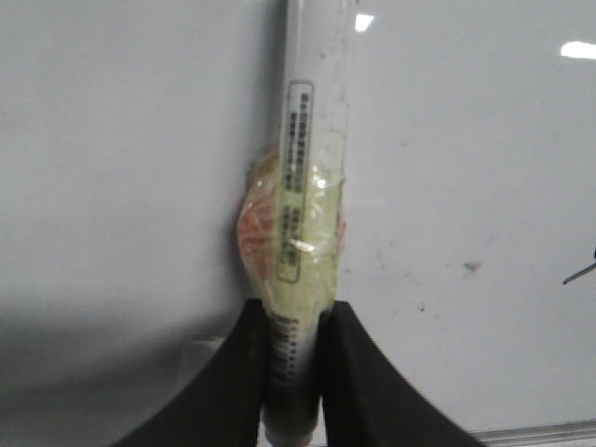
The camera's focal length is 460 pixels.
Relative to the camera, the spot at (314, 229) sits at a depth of 10.0 centimeters.
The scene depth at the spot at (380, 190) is 13.2 centimeters.
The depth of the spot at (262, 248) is 10.7 centimeters.
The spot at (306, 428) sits 10.6 centimeters from the camera.
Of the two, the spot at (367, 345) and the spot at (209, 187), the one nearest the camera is the spot at (367, 345).
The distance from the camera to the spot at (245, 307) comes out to 10.8 centimeters.
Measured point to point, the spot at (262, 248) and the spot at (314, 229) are 1.5 centimeters apart.
